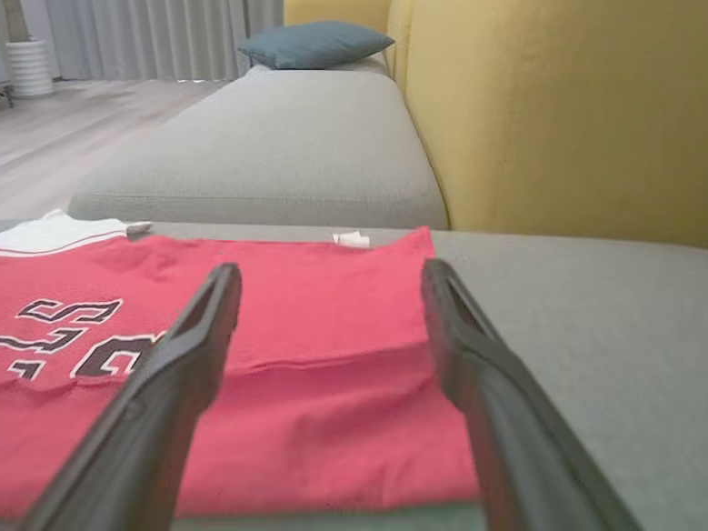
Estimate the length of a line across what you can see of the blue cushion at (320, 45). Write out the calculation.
Actual span ≈ 58.8 cm
Opposite edges: (242, 45), (389, 45)
Span in the image = 389 − 242 = 147 px
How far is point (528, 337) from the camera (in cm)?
27.9
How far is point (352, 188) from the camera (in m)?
0.62
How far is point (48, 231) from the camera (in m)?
0.43
